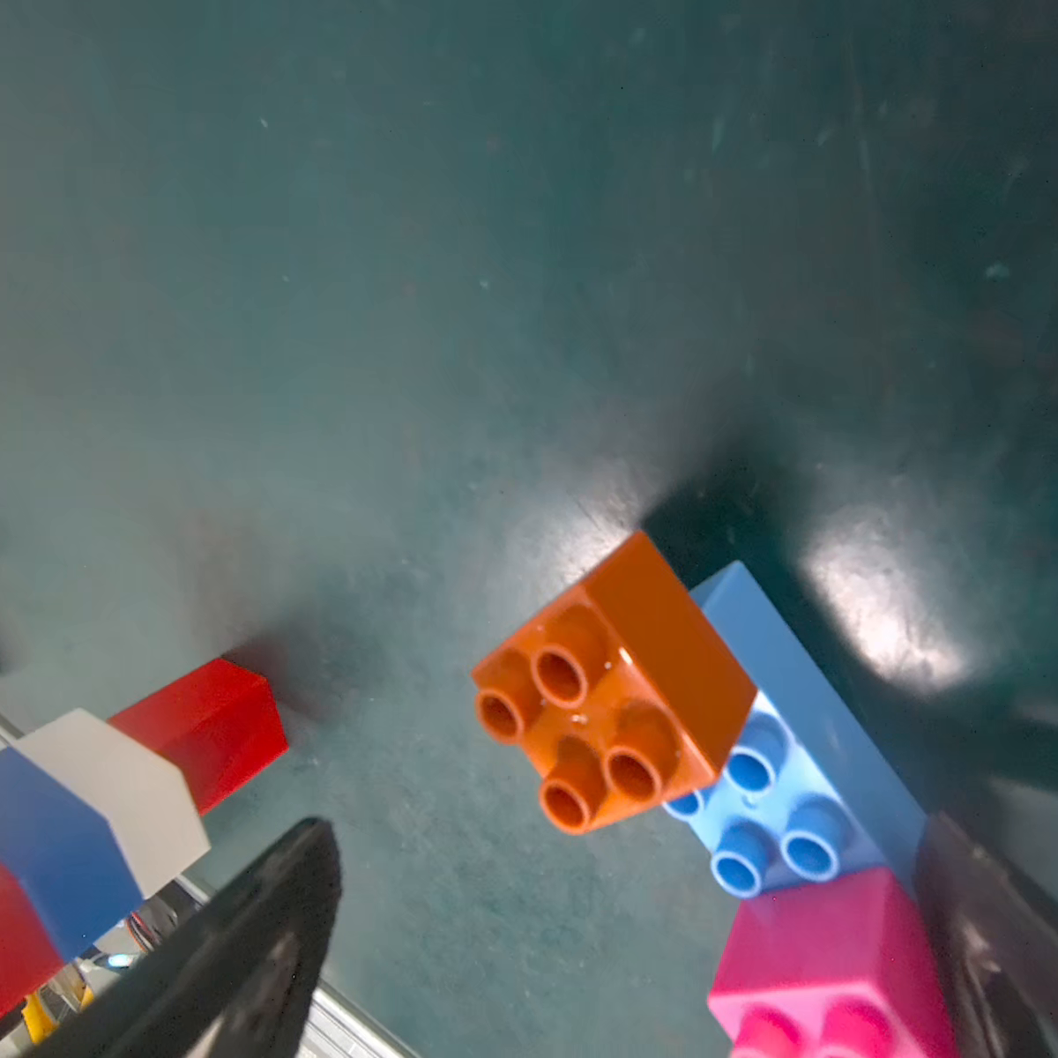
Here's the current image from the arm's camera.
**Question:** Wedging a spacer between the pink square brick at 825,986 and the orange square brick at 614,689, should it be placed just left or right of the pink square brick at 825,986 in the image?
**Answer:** left

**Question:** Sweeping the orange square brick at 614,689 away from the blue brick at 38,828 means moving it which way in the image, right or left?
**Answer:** right

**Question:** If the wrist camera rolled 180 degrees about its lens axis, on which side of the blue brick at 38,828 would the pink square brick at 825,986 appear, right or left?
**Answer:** left

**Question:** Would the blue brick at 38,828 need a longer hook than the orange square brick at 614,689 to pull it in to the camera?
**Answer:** yes

